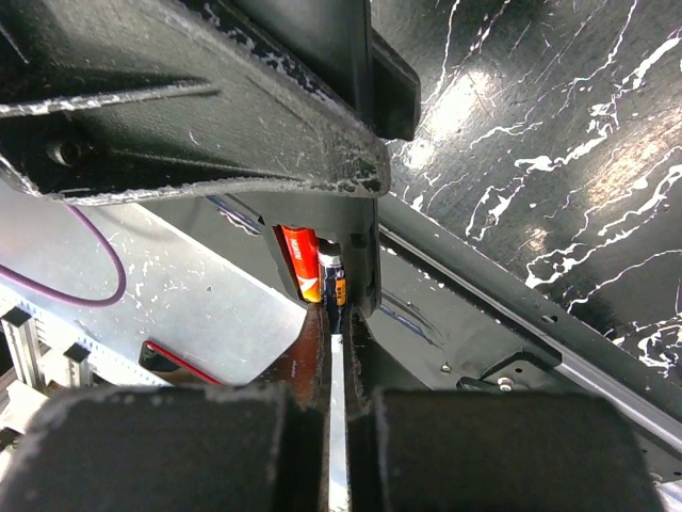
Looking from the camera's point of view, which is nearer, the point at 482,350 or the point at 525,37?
the point at 525,37

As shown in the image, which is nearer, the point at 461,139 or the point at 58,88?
the point at 58,88

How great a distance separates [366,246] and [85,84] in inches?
2.88

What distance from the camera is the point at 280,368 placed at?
0.088 meters

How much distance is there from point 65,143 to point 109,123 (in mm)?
12

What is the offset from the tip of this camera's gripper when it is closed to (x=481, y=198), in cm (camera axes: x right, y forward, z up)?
(9.5, 13.5, 6.1)

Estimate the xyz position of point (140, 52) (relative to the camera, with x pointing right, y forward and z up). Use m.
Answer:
(-0.036, 0.072, 0.036)

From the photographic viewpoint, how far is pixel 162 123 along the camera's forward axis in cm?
8.5

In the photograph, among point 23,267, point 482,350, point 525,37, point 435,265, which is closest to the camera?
point 525,37

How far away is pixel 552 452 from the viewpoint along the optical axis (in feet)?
0.102

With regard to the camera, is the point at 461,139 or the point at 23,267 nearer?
the point at 461,139

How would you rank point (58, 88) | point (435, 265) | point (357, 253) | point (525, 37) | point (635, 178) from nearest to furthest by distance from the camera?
point (58, 88) < point (357, 253) < point (525, 37) < point (635, 178) < point (435, 265)

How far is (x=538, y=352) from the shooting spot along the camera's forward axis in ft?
1.155

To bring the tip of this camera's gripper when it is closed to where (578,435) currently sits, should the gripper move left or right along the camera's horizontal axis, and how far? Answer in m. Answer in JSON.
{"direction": "right", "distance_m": 0.020}

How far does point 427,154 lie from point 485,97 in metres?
0.050

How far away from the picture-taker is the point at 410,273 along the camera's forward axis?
34.5 cm

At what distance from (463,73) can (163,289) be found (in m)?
0.392

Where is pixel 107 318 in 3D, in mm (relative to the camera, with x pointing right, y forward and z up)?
(-328, 571, -80)

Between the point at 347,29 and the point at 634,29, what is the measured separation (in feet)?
0.689

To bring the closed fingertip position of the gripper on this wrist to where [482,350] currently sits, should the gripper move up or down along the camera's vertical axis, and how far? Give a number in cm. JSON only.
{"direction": "down", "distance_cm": 6.0}

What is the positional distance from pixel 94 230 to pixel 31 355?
47.9cm

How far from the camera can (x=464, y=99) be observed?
0.817 feet

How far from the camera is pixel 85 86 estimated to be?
0.255 ft

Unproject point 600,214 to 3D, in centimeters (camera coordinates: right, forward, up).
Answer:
(16.3, 26.5, 2.9)

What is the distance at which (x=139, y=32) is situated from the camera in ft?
0.225

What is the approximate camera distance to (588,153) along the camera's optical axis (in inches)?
9.62

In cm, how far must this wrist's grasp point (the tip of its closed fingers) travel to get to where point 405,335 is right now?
25.1
